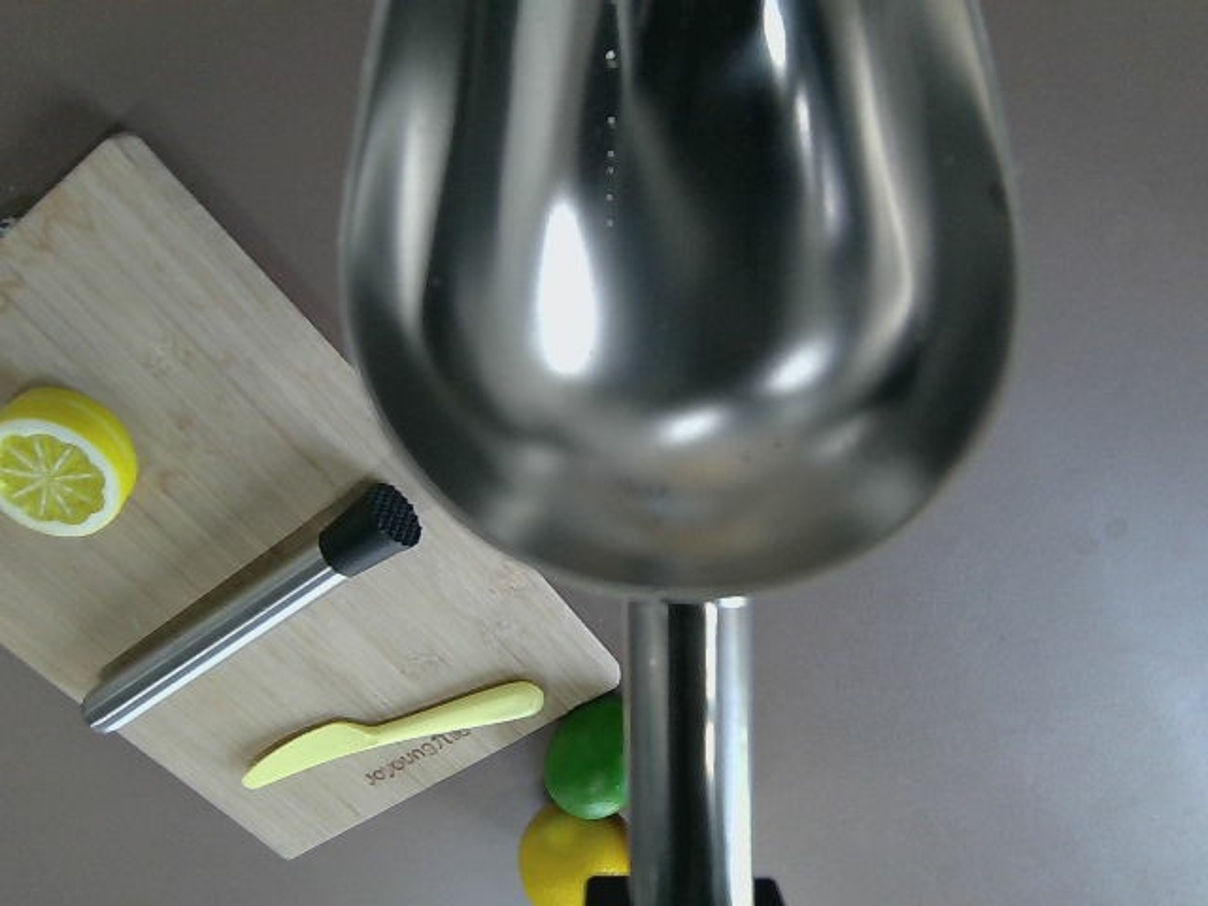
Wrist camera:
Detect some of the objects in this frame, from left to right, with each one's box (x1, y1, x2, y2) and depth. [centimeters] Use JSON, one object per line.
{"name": "wooden cutting board", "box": [0, 136, 619, 857], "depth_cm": 34.6}
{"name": "cut lemon half", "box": [0, 387, 138, 536], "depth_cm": 35.8}
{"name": "metal muddler", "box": [81, 483, 421, 732], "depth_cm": 36.2}
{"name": "yellow knife", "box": [242, 681, 544, 789], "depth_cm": 43.5}
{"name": "yellow lemon", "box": [519, 806, 629, 906], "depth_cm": 45.2}
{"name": "green lime", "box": [545, 695, 627, 819], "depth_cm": 43.1}

